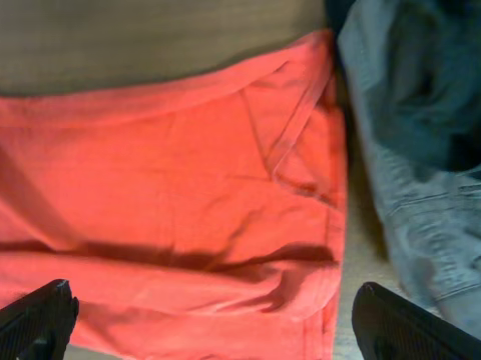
Distance from the claw tips to the T-shirt at (150, 191) is estimated at 24.2 centimeters.
The along-axis distance from the fingertips to the grey garment at (458, 219) works out to 11.1 centimeters.
Aiming the tool tip at the black garment at (458, 121) without moving forward requires 15.6 centimeters to the right and 1.9 centimeters up.
In the left-right direction, the grey garment at (458, 219) is displaced from the claw by 16.1 centimeters to the right.
For the fingertips to be even with the black garment at (458, 121), the arm must advance 13.3 centimeters.
